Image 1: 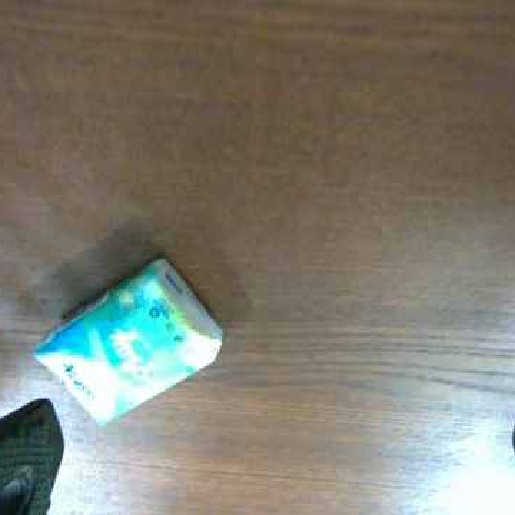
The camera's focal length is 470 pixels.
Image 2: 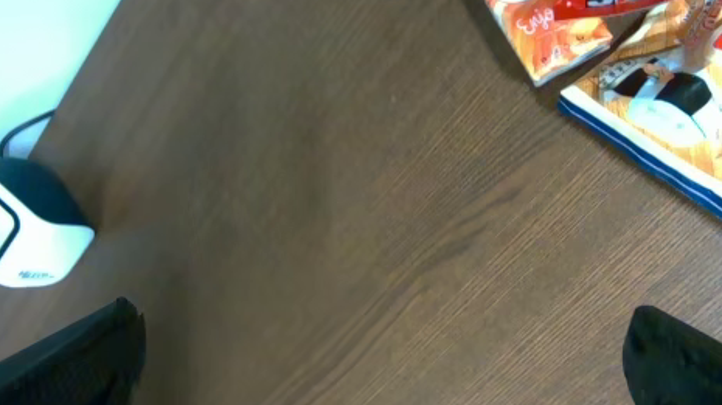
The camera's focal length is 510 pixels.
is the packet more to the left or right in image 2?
right
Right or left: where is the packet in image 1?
left
